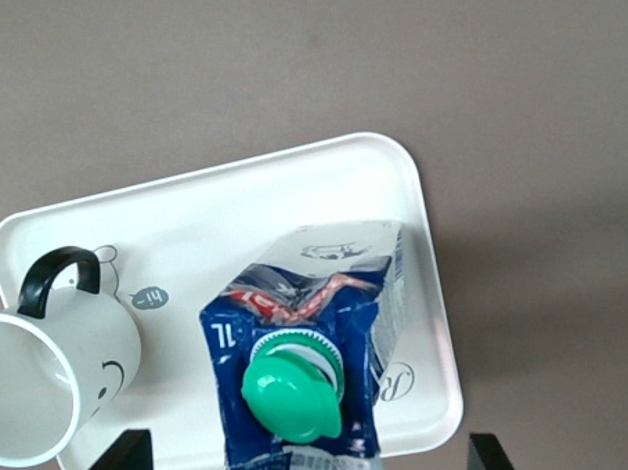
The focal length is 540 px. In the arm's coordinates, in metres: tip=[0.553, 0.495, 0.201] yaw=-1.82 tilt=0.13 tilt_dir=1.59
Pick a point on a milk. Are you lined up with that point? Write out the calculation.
Milk: at (303, 389)
Spot straight below the gripper: (316, 445)
Gap right in the image ≈ -0.003 m
Gap up in the image ≈ 0.020 m
Image right, in the arm's axes = (cos(yaw), sin(yaw)) = (cos(-1.82), sin(-1.82)) = (-0.247, -0.969)
Image up, in the arm's axes = (-sin(yaw), cos(yaw)) = (0.969, -0.247)
Move = gap right × image right + gap up × image up = -0.003 × (-0.247, -0.969) + 0.020 × (0.969, -0.247) = (0.020, -0.002) m
Goal = tip + move = (0.553, 0.495) + (0.020, -0.002) = (0.573, 0.493) m
Length of the move = √(0.020² + (-0.002)²) = 0.02010 m
Lined up (within 0.02 m)? 0.02010 ≥ 0.02, so no
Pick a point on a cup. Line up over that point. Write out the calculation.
Cup: at (22, 382)
Spot straight below the gripper: (316, 445)
Gap right in the image ≈ -0.221 m
Gap up in the image ≈ -0.048 m, ignoring height (the point only appears above the landing spot because of the viewpoint)
Image right, in the arm's axes = (cos(yaw), sin(yaw)) = (cos(-1.82), sin(-1.82)) = (-0.247, -0.969)
Image up, in the arm's axes = (-sin(yaw), cos(yaw)) = (0.969, -0.247)
Move = gap right × image right + gap up × image up = -0.221 × (-0.247, -0.969) + (-0.048) × (0.969, -0.247) = (0.008, 0.226) m
Goal = tip + move = (0.553, 0.495) + (0.008, 0.226) = (0.561, 0.721) m
Length of the move = √(0.008² + 0.226²) = 0.226 m
Lined up before moving (within 0.02 m)? 0.226 ≥ 0.02, so no
